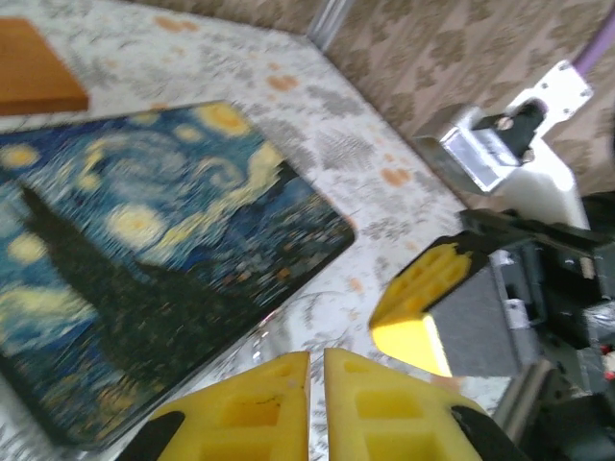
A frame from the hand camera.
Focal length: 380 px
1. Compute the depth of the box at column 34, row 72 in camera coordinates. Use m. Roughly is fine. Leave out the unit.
0.34
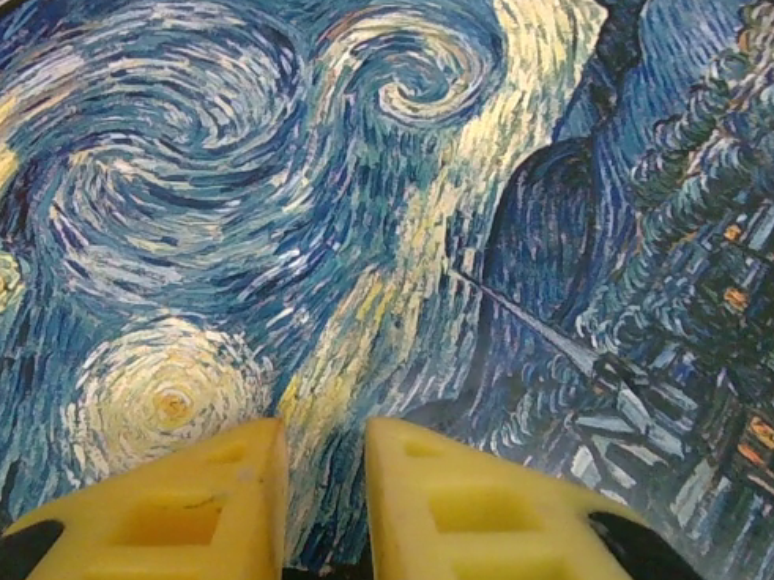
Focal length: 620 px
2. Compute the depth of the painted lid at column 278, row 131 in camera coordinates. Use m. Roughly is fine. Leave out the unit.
0.12
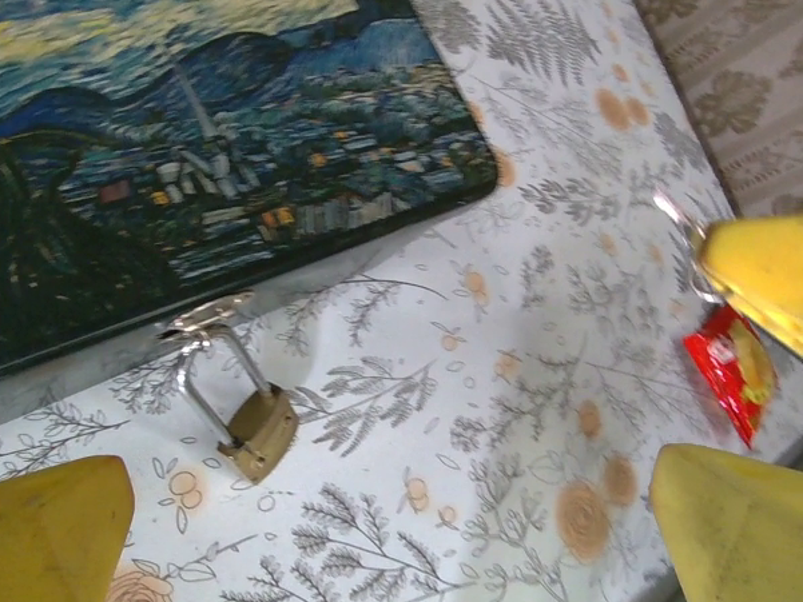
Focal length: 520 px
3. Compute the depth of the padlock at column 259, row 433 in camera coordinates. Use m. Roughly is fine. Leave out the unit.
0.18
